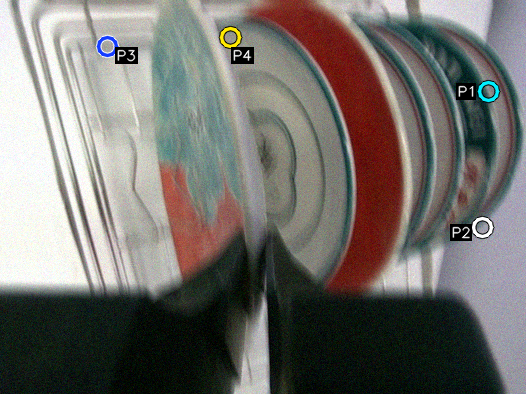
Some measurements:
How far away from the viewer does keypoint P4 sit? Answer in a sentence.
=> It's about 211 millimeters away.
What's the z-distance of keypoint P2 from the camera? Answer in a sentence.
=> Keypoint P2 sits about 501 millimeters away.
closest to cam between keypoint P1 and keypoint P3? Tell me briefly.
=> keypoint P1
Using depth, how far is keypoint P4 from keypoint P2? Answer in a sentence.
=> They're about 487 millimeters apart.
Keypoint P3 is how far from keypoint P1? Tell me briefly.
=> Approximately 303 millimeters.
